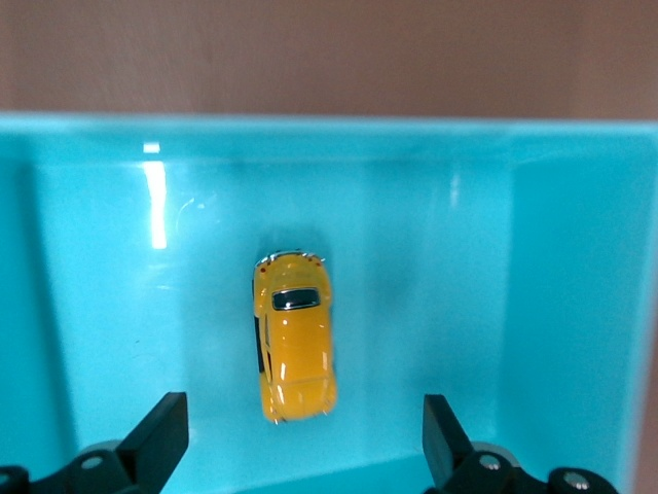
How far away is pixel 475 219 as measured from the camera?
0.263 metres

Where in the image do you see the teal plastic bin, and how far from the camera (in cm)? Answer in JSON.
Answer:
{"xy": [555, 257], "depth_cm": 24.1}

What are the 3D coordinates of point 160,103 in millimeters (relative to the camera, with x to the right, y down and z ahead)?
(-91, -79, 210)

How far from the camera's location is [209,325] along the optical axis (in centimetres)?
23.9

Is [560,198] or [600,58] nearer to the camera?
[560,198]

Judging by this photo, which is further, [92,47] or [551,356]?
[551,356]

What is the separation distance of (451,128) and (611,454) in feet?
0.669

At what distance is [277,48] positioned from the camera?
0.220 m

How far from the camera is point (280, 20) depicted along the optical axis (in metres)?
0.218

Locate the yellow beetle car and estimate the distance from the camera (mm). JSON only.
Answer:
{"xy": [294, 347], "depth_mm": 213}

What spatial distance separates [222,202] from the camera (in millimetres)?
224

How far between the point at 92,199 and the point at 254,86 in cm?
10.5

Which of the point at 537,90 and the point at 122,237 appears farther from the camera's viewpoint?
the point at 537,90

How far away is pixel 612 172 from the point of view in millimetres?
205

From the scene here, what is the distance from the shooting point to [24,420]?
0.676ft

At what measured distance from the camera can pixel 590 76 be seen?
26.6 centimetres

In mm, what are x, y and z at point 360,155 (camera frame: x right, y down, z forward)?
(17, -56, 234)

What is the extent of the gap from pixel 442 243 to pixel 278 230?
0.107m

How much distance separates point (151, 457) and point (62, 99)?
181 millimetres
